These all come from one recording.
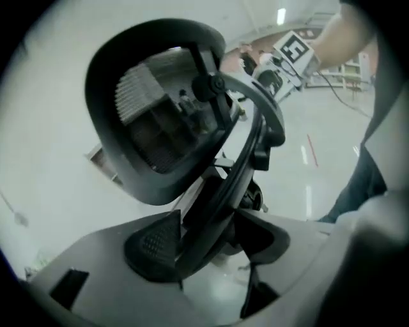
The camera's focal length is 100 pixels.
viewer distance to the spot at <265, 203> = 94 cm
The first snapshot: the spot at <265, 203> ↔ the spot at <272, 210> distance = 11 cm
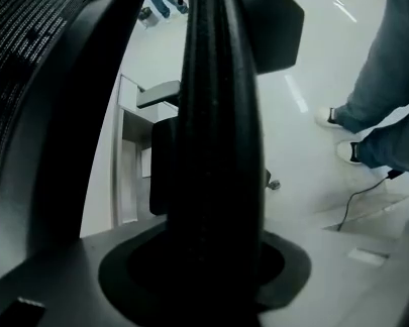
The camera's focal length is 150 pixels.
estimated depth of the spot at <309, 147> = 91 cm
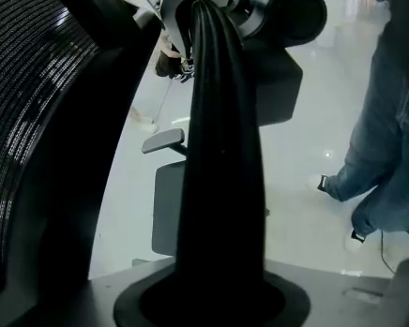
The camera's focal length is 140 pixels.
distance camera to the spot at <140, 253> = 119 cm
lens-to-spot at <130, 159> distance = 181 cm
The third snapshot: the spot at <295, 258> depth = 69 cm
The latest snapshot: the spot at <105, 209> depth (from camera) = 170 cm
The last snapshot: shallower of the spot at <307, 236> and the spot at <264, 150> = the spot at <307, 236>
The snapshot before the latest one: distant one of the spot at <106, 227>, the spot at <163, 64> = the spot at <163, 64>
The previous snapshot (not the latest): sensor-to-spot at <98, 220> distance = 56 cm
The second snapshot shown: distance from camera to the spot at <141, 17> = 175 cm
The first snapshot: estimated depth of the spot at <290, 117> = 180 cm
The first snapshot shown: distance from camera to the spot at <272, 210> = 85 cm
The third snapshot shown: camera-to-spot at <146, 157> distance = 166 cm
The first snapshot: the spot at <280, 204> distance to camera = 84 cm
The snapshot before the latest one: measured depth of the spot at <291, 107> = 96 cm
